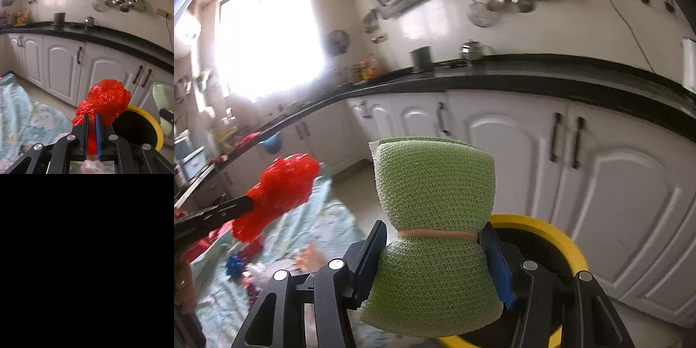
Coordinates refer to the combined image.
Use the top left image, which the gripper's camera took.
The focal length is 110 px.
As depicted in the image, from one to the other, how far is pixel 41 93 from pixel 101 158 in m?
1.236

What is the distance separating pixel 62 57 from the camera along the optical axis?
78.2cm

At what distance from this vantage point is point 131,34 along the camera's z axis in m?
0.943

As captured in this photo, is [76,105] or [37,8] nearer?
[76,105]

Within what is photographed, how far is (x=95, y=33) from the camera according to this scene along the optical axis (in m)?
0.723

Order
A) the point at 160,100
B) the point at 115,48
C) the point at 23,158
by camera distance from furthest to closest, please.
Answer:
the point at 115,48 → the point at 160,100 → the point at 23,158

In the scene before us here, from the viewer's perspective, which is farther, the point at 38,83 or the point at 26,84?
the point at 26,84

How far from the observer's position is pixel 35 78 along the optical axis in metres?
1.096

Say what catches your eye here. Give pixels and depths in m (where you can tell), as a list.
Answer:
- patterned cloth (25, 110): 0.303 m
- crumpled red plastic bag (105, 99): 0.136 m
- black countertop (108, 34)

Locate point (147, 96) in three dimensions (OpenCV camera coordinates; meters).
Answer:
(0.395, 0.055, 0.613)

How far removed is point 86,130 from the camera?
0.285 ft

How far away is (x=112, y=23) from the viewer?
981 millimetres

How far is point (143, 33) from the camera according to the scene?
878mm

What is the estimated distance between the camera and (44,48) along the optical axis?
0.819 meters

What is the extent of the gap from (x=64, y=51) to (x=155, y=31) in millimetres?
901

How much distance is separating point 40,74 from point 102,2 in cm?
100.8

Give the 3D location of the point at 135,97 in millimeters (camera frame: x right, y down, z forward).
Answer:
(328, 70, 663)

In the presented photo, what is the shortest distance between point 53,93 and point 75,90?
291 mm
